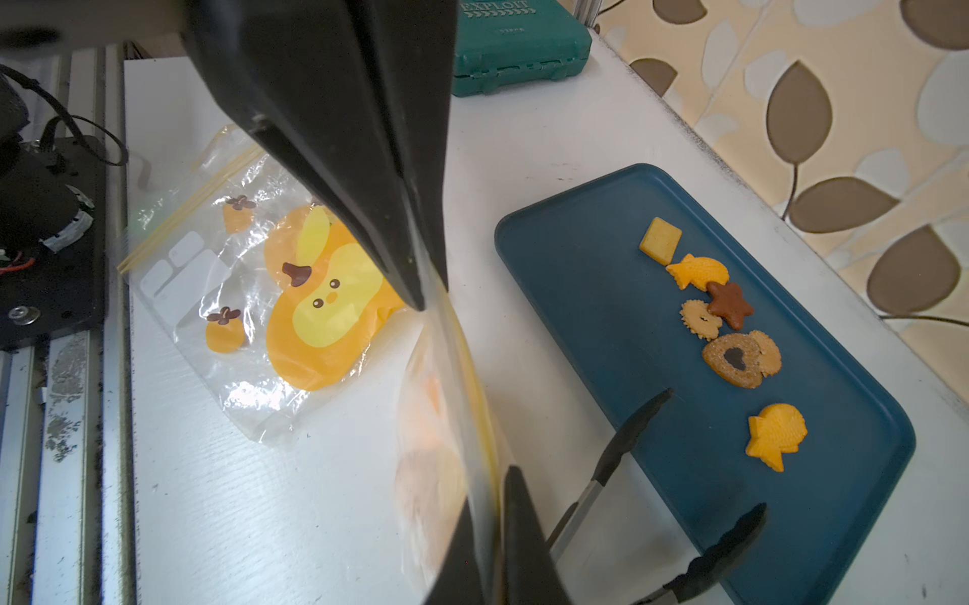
Could you estimate the x, y, z coordinates of the orange cookie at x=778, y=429 relative to the camera? I'd like them in inches, and the axes are x right, y down, z forward.

(9.9, 4.2, 11.6)

